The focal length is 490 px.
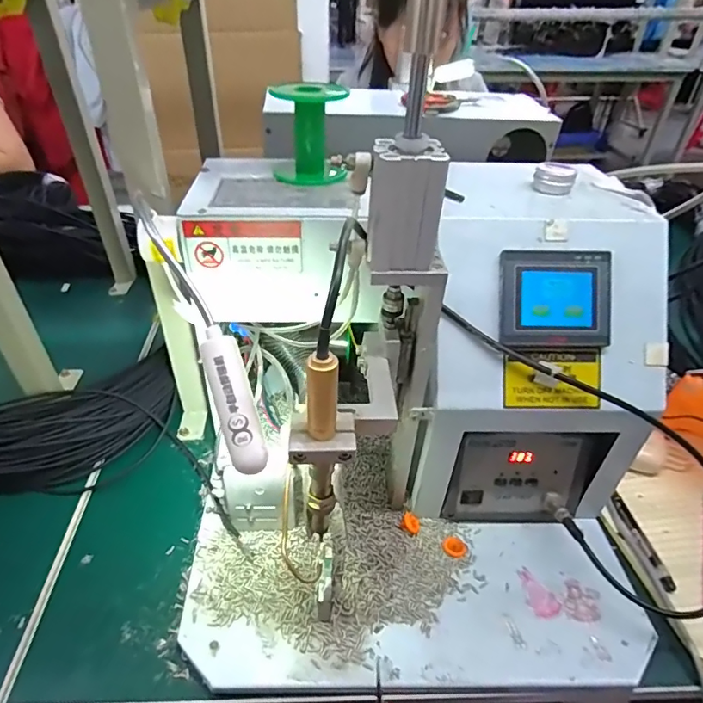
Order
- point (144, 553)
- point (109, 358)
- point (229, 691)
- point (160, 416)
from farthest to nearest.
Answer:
point (109, 358), point (160, 416), point (144, 553), point (229, 691)

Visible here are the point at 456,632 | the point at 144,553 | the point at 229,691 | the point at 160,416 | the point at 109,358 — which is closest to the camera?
the point at 229,691

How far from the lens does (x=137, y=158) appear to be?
1.390ft

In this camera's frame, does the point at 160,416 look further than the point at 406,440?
Yes

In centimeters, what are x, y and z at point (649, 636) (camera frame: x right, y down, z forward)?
(24.6, 23.7, 40.9)

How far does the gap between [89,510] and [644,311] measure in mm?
551

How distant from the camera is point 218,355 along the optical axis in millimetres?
285

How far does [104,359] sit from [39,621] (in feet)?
1.237

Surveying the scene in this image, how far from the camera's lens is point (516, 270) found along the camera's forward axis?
1.334 feet

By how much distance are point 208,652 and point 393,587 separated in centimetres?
16.3

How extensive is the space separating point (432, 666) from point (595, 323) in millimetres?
301

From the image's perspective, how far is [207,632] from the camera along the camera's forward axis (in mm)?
388

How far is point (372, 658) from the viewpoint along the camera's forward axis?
381 millimetres

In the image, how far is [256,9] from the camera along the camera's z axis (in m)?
1.472

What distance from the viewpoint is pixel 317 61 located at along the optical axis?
1535mm

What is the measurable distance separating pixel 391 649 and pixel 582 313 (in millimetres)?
311

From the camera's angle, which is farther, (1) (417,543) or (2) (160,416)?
(2) (160,416)

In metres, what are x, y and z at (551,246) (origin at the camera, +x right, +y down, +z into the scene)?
(0.160, -0.083, 0.412)

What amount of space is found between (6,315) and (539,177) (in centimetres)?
56.1

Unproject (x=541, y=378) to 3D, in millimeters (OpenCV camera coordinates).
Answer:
(151, 23, 402)

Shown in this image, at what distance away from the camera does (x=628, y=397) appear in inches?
16.32

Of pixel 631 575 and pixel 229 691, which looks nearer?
pixel 229 691

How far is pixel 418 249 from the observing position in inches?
12.67
